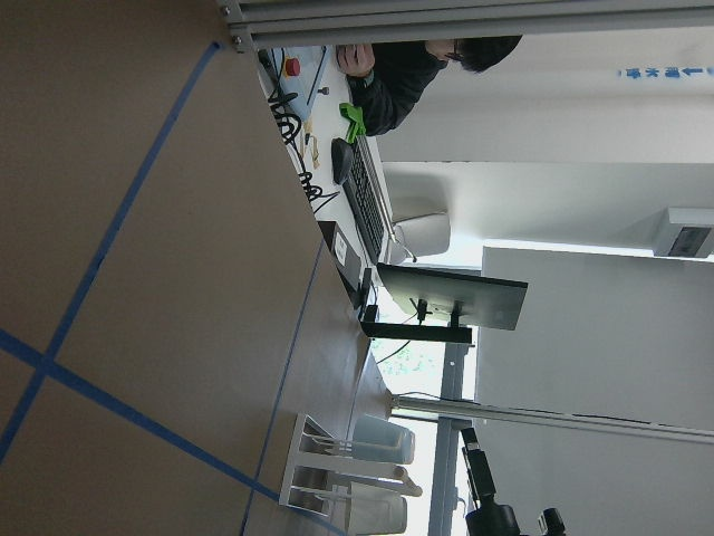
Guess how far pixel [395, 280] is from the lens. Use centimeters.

About 117.7 centimeters.

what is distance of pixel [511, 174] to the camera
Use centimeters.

About 240.3 centimeters.

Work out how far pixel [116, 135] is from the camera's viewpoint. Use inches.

About 15.7 inches.

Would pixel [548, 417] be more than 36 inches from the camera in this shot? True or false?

True.

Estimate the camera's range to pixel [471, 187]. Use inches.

About 99.7 inches.

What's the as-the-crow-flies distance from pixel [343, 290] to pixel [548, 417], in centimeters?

About 74.5 centimeters.

